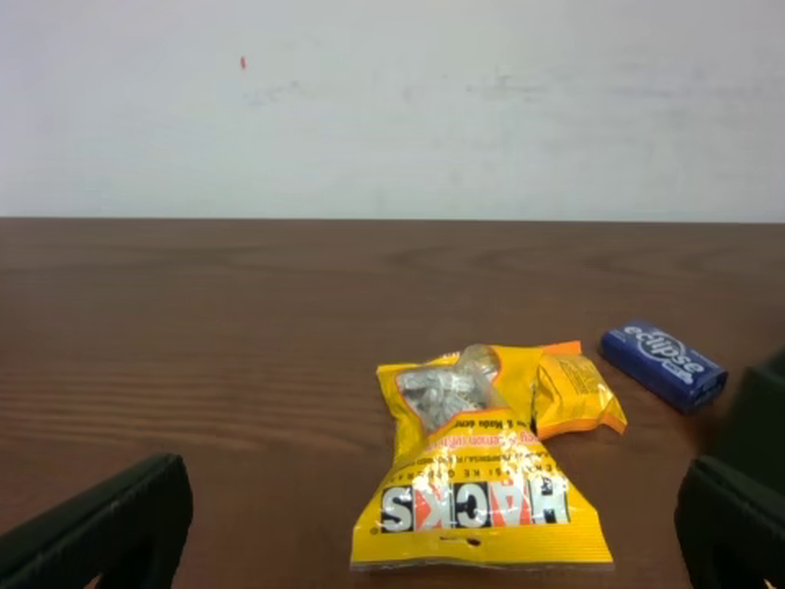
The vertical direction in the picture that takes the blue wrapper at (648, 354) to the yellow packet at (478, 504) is down.
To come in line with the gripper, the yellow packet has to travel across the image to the left.
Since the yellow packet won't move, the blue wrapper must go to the left in the image to meet it.
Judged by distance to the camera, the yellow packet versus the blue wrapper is closer.
